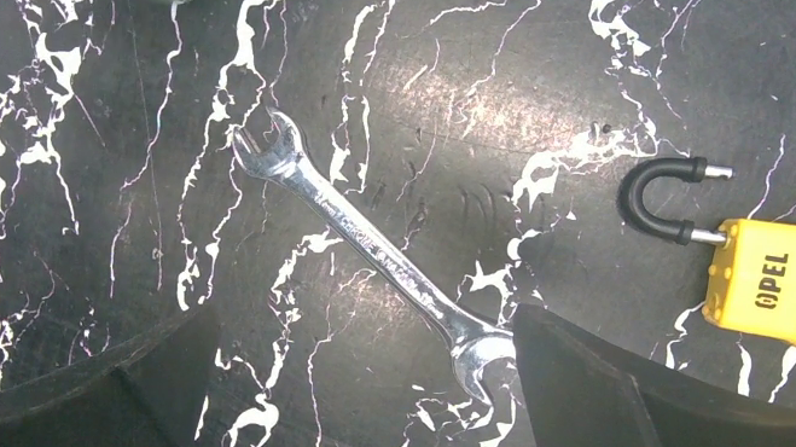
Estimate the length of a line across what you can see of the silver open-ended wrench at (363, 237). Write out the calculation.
Real span ≈ 14.6 cm
Edge pixels: (270, 144), (489, 363)
Span in the image = √((489 − 270)² + (363 − 144)²) = 310 px
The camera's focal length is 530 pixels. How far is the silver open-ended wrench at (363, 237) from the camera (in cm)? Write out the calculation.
Depth = focal length × real span ÷ span in the image = 530 × 14.6 ÷ 310 = 25.0 cm
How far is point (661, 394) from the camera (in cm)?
8.0
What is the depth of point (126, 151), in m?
0.270
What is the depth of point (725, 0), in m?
0.210
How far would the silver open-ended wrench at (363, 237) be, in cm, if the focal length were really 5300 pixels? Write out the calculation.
Depth = focal length × real span ÷ span in the image = 5300 × 14.6 ÷ 310 = 249.6 cm
